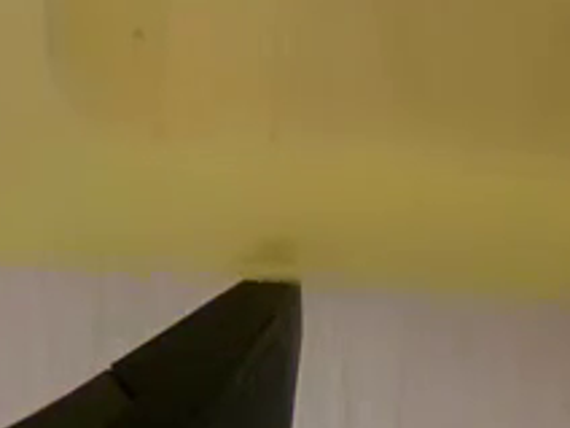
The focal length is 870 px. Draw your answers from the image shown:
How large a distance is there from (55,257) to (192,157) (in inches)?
1.34

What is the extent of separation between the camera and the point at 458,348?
0.520 feet

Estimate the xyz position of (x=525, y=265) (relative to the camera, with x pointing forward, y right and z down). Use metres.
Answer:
(0.153, 0.043, 0.009)

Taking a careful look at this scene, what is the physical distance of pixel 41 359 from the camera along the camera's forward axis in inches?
7.03

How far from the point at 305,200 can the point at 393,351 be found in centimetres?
3.2

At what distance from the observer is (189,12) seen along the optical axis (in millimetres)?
158

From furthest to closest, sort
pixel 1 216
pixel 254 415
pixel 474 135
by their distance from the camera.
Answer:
pixel 1 216, pixel 474 135, pixel 254 415

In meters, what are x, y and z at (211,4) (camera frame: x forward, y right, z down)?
(0.157, -0.013, -0.038)

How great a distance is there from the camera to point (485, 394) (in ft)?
0.52

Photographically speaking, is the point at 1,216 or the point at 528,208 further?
the point at 1,216

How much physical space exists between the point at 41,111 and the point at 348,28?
0.06 meters

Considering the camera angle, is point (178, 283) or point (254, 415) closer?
point (254, 415)

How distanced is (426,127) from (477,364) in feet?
0.15

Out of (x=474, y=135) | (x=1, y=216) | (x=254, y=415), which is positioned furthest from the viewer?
(x=1, y=216)

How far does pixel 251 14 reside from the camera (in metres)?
0.16

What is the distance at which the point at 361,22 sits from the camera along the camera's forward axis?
15.2 centimetres

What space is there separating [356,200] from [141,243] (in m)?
0.04

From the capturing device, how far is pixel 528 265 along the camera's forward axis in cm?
15.3

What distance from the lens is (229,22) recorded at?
0.515 feet

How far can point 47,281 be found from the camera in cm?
17.5

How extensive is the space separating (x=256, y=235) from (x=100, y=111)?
0.04 metres

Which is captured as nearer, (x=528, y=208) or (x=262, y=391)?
(x=262, y=391)

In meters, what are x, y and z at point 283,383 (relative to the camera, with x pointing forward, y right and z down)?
(0.099, 0.000, 0.019)
